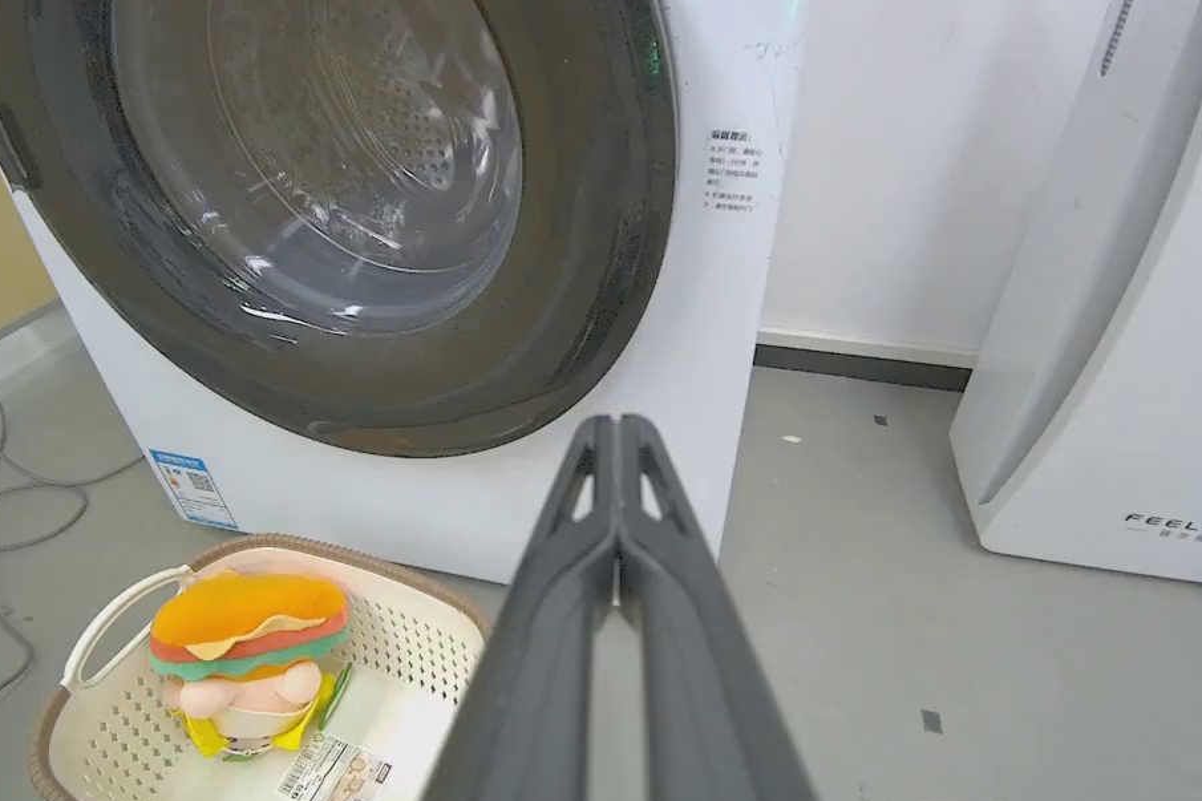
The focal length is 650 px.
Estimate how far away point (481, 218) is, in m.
0.469
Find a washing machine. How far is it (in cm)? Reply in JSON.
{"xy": [385, 149], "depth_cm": 46.2}
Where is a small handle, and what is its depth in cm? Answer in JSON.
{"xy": [178, 574], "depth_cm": 52.7}
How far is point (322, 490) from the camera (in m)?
0.643
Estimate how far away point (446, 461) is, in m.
0.576
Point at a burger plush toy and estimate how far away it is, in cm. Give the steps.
Position in the image: (250, 627)
Endpoints: (248, 574), (248, 755)
Apparent size = 755 − 574 = 181 px
Physical size ≈ 15.0 cm
Depth = focal length × physical size ÷ apparent size = 650 × 15.0 ÷ 181 = 53.9 cm
